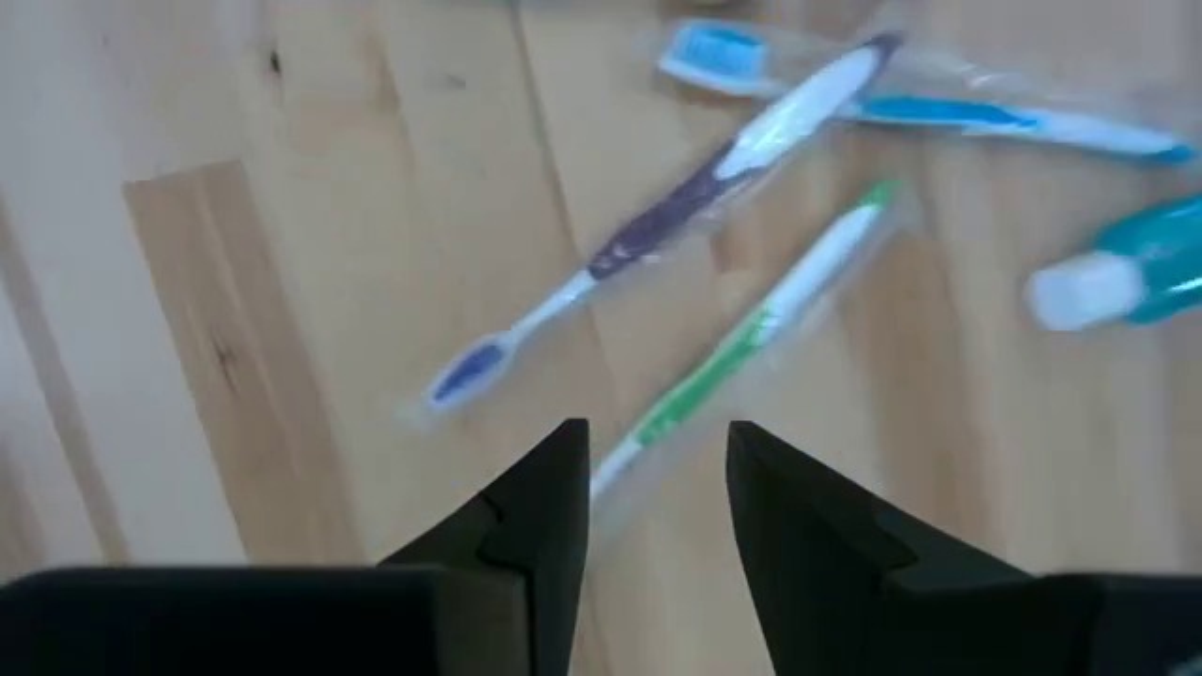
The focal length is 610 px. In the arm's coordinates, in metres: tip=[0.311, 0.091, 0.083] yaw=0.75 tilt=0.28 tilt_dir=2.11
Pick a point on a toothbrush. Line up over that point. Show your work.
Toothbrush: pixel (808, 106)
Spot straight below the gripper: (615, 369)
Error right in the picture ≈ 0.063 m
Error up in the picture ≈ 0.086 m
Picture right, in the arm's axes = (cos(yaw), sin(yaw)) = (cos(0.75), sin(0.75)) = (0.732, 0.682)
Picture up, in the arm's axes = (-sin(yaw), cos(yaw)) = (-0.682, 0.732)
Move = error right × picture right + error up × picture up = 0.063 × (0.732, 0.682) + 0.086 × (-0.682, 0.732) = (-0.013, 0.106) m
Target = tip + move = (0.311, 0.091) + (-0.013, 0.106) = (0.298, 0.197) m
Length of the move = √((-0.013)² + 0.106²) = 0.107 m
Lined up already (within 0.02 m)? 0.107 ≥ 0.02, so no
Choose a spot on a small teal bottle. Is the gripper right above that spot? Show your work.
Small teal bottle: pixel (1133, 280)
Spot straight below the gripper: (615, 369)
Error right in the picture ≈ 0.165 m
Error up in the picture ≈ 0.031 m
Picture right, in the arm's axes = (cos(yaw), sin(yaw)) = (cos(0.75), sin(0.75)) = (0.732, 0.682)
Picture up, in the arm's axes = (-sin(yaw), cos(yaw)) = (-0.682, 0.732)
Move = error right × picture right + error up × picture up = 0.165 × (0.732, 0.682) + 0.031 × (-0.682, 0.732) = (0.100, 0.135) m
Target = tip + move = (0.311, 0.091) + (0.100, 0.135) = (0.411, 0.226) m
Length of the move = √(0.100² + 0.135²) = 0.168 m
Lined up (within 0.02 m)? 0.168 ≥ 0.02, so no
